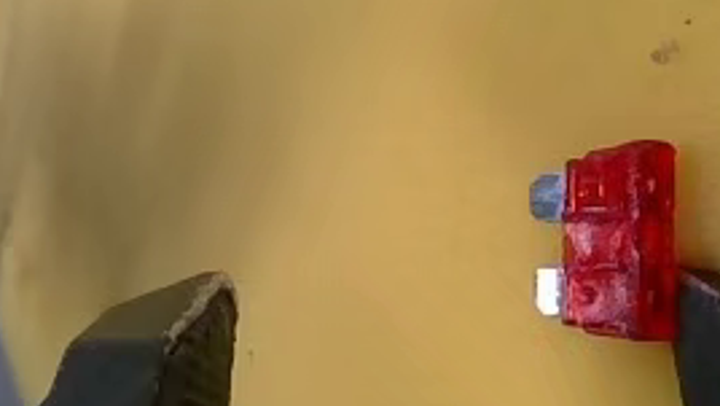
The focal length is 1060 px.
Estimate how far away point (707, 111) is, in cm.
9.3
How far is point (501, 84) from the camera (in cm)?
11.6
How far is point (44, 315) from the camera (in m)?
0.256
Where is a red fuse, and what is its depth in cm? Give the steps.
Pixel: (611, 286)
Edges: (603, 152), (607, 335)
Apparent size = √((607 - 603)² + (335 - 152)²) = 183 px
Real size ≈ 1.7 cm
Depth = focal length · real size / apparent size = 1060 · 1.7 / 183 = 9.8 cm
